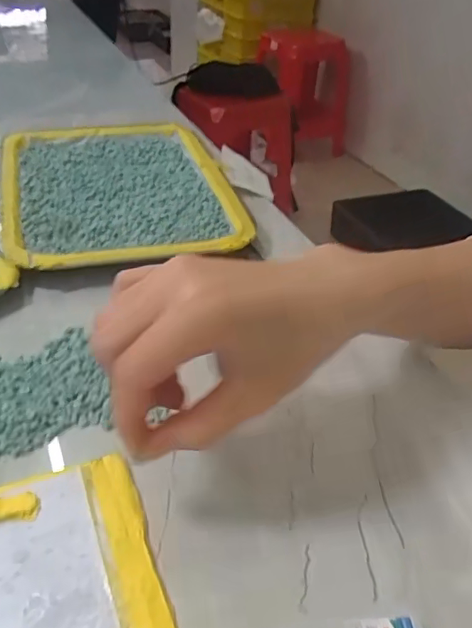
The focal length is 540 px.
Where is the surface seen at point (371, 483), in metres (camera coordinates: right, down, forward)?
(0.066, 0.084, 0.264)

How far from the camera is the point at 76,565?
8.53 inches

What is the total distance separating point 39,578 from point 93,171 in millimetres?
396

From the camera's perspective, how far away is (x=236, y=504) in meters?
0.25

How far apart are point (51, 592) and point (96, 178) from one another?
386mm

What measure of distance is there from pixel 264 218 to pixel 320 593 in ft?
1.07

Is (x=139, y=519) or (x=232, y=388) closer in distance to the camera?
(x=232, y=388)

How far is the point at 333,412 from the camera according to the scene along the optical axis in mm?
301

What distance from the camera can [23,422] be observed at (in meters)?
0.27

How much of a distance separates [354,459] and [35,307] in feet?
0.76

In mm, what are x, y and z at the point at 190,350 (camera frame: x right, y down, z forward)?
(-17, 14, 198)

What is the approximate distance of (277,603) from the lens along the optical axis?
215 mm

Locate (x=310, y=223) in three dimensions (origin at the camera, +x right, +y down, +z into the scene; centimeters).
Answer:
(27.8, -33.9, 209.4)

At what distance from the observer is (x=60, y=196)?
18.51 inches

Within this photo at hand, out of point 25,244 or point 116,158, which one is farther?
point 116,158

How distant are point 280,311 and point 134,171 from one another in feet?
1.19

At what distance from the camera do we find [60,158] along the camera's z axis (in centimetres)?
53.2

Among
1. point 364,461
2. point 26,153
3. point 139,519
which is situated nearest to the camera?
point 139,519

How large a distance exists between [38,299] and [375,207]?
6.139 ft

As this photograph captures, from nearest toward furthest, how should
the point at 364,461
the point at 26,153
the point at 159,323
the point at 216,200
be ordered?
1. the point at 159,323
2. the point at 364,461
3. the point at 216,200
4. the point at 26,153

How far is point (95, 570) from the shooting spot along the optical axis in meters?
0.21

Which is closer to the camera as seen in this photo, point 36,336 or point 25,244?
point 36,336

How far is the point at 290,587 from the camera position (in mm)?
221
